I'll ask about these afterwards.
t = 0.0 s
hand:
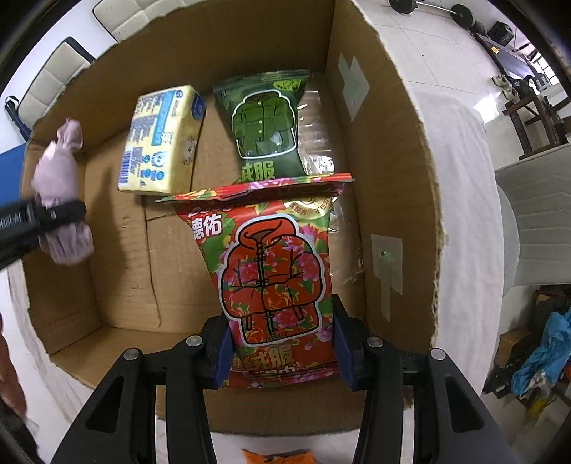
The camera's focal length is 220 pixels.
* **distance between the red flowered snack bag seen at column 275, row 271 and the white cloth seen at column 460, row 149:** 0.223 meters
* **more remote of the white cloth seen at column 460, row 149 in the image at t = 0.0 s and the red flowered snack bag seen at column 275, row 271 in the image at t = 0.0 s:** The white cloth
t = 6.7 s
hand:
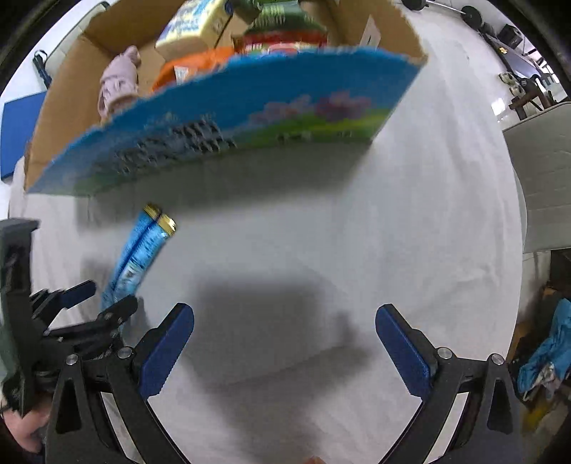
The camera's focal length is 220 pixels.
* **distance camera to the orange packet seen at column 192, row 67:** 0.121 meters
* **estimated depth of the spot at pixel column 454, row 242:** 0.150 meters
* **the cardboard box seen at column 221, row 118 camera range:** 0.110 meters
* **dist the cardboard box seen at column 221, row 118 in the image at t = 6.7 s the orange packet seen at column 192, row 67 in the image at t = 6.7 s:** 0.074 meters
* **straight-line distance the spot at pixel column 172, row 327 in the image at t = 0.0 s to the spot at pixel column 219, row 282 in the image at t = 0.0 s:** 0.141 meters
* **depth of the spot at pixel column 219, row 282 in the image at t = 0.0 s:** 0.088 meters
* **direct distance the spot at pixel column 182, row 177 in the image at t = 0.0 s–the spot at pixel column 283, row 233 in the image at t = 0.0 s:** 0.114 meters
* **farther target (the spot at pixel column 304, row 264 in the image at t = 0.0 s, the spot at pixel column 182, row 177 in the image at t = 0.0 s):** The spot at pixel column 182, row 177 in the image at t = 0.0 s
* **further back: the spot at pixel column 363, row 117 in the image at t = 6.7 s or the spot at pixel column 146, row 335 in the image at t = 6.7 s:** The spot at pixel column 363, row 117 in the image at t = 6.7 s
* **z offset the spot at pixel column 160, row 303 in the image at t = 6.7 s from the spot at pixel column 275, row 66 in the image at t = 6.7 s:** 0.109 meters
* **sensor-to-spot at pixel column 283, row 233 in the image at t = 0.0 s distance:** 0.086 meters
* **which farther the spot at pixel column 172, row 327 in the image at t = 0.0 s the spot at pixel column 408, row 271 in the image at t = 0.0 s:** The spot at pixel column 172, row 327 in the image at t = 0.0 s
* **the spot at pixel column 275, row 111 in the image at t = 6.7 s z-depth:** 0.110 meters
